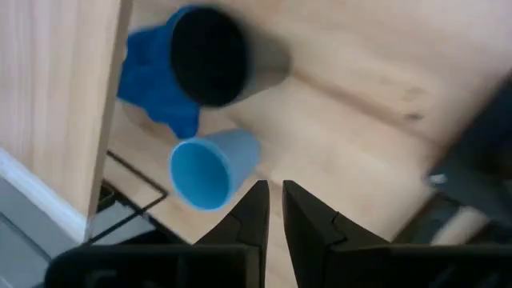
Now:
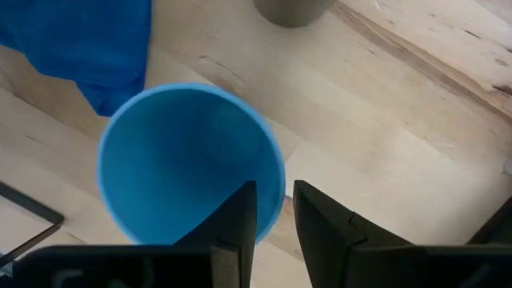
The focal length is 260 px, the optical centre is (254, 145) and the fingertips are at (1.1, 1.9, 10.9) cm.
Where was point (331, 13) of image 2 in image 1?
[292, 76]
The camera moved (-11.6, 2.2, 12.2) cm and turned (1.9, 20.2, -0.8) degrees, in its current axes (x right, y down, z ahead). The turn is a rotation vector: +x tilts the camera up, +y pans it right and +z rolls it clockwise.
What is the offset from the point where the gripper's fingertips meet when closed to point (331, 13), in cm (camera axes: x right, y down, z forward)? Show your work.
Match in image 1: (292, 76)
Lens distortion: small
With the camera's turn undone = (292, 76) rotated by (-1.9, -20.2, 0.8) degrees = (200, 84)
Shift in x = 200 − 331 = -131 px
Pixels from centre = 200 − 254 = -54 px
Depth = (focal length × move right − pixels from centre × move ahead) / shift = (260 × (-11.6) − (-54) × 12.2) / (-131) = (-3016 − (-658.8)) / (-131) = -2357.2 / (-131) = 18.0 cm
Right of the camera = (x − centre x) × depth / focal length = (331 − 254) × 18.0 / 260 = 5.3 cm
Down from the camera = (y − centre y) × depth / focal length = (13 − 145) × 18.0 / 260 = -9.1 cm
From the fingertips = (right, down, depth) − fingertips = (5.3, -9.1, 18.0) − (1.1, 1.9, 10.9) = (4.2, -11.0, 7.1) cm
Would closing now pinch that exact spot? no
